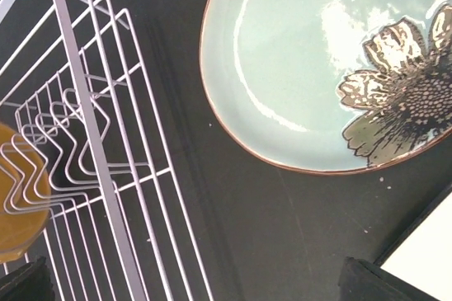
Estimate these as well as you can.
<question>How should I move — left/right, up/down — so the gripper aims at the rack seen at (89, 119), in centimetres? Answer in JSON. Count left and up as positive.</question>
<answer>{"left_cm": 7.5, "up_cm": 0.0}</answer>
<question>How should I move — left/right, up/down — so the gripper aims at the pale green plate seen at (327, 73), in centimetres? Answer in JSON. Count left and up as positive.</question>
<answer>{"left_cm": -9.5, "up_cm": 3.0}</answer>
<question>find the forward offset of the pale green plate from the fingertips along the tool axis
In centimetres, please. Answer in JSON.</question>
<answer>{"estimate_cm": 16.4}</answer>
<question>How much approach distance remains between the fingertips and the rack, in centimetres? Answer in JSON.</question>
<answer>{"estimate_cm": 14.9}</answer>
